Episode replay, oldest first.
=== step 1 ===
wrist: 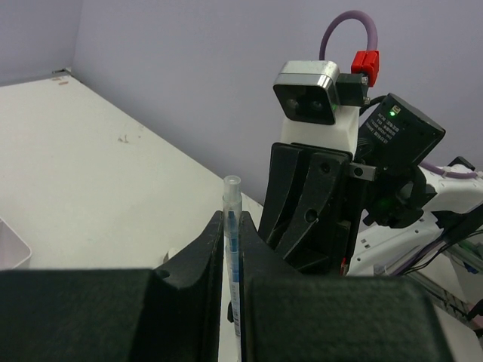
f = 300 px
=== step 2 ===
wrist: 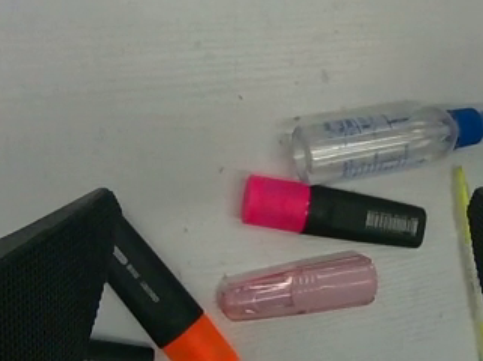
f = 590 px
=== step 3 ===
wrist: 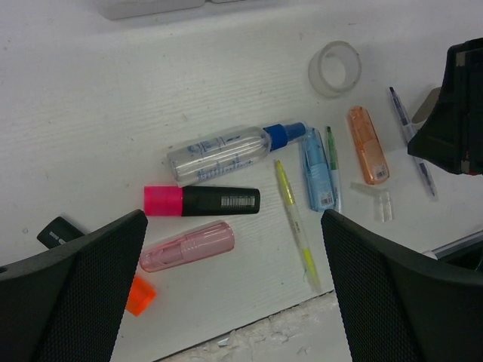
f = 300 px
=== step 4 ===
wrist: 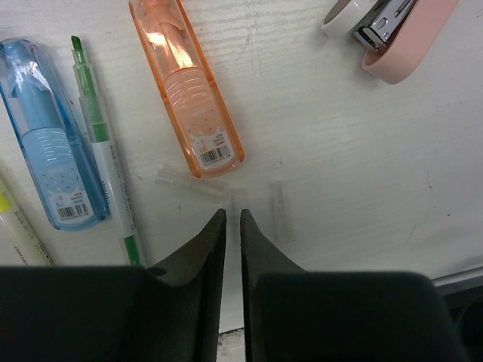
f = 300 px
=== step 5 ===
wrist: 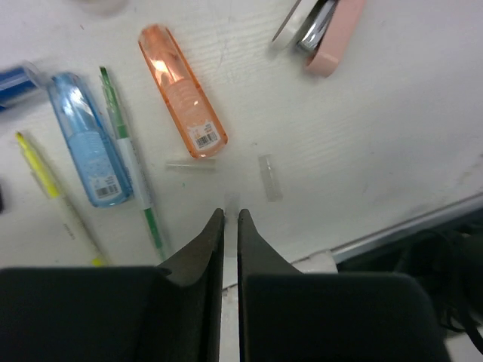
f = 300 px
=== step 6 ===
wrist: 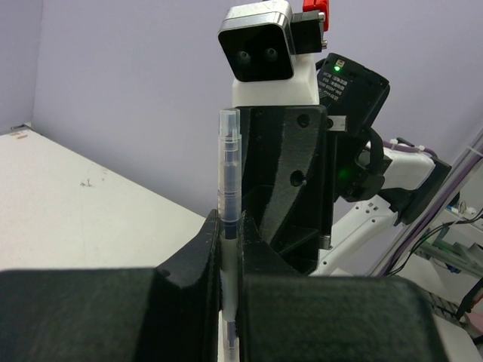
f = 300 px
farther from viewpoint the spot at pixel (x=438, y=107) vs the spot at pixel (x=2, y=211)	The spot at pixel (x=438, y=107)
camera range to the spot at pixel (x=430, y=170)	0.453 meters
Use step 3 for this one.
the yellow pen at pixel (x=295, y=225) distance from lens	0.295 meters
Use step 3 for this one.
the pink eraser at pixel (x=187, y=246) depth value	0.260 meters
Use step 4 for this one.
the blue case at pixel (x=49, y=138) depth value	0.126 meters
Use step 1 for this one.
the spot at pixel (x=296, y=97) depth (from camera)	0.201 meters
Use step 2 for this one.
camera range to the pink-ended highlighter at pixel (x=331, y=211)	0.311 meters
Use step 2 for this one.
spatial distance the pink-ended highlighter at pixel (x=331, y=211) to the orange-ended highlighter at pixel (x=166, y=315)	0.098 meters
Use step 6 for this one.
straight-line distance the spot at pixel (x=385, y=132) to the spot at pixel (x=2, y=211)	0.782 meters
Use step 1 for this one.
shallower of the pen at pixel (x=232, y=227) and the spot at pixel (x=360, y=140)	The pen at pixel (x=232, y=227)
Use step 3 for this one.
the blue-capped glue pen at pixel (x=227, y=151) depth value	0.250 meters
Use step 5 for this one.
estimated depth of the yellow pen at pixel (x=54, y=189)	0.190 meters
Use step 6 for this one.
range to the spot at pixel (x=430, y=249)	1.122 meters
